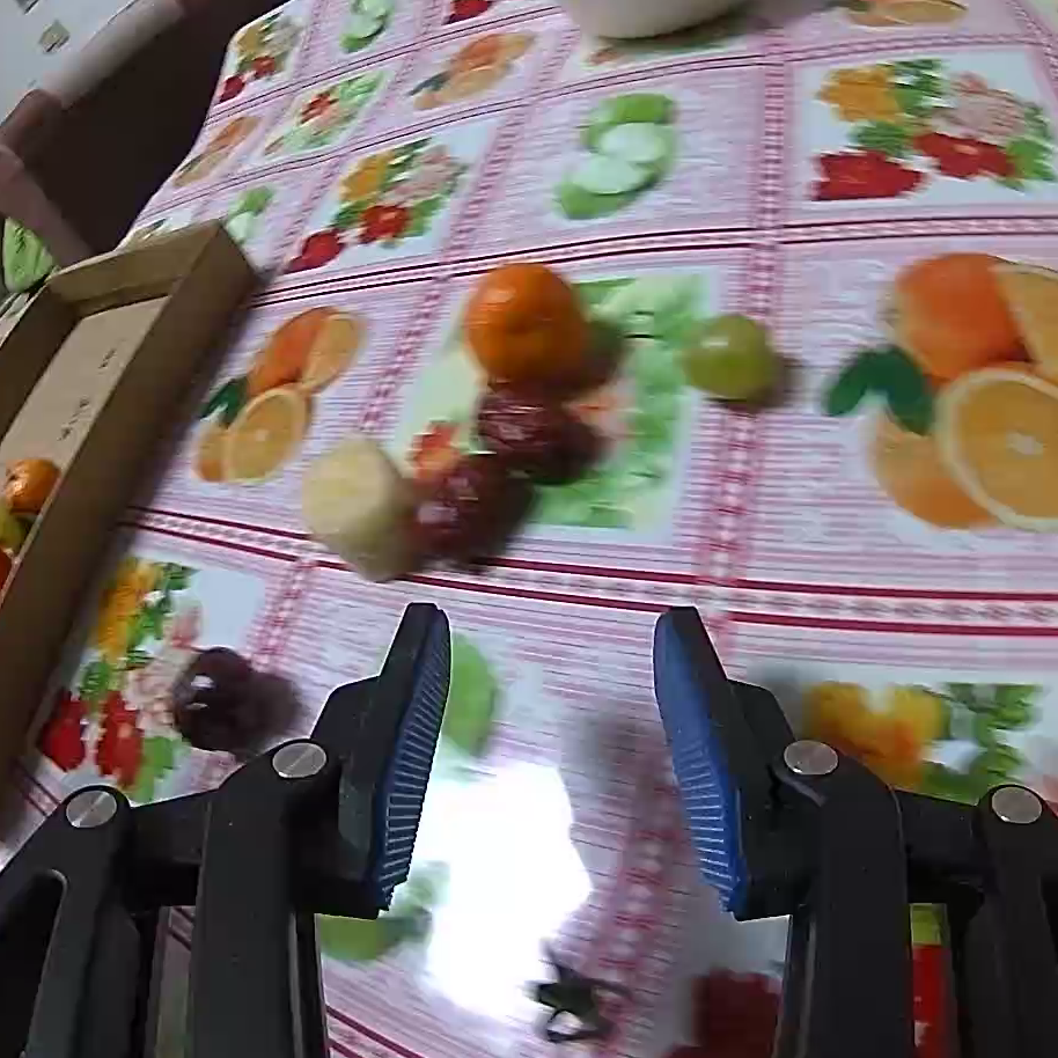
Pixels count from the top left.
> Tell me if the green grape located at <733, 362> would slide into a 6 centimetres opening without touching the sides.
yes
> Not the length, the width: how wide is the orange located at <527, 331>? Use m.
around 0.034 metres
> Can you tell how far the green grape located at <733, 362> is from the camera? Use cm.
around 17.3 centimetres
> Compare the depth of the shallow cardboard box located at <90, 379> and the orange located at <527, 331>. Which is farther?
the shallow cardboard box
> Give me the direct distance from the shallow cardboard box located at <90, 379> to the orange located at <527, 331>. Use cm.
around 29.8 centimetres
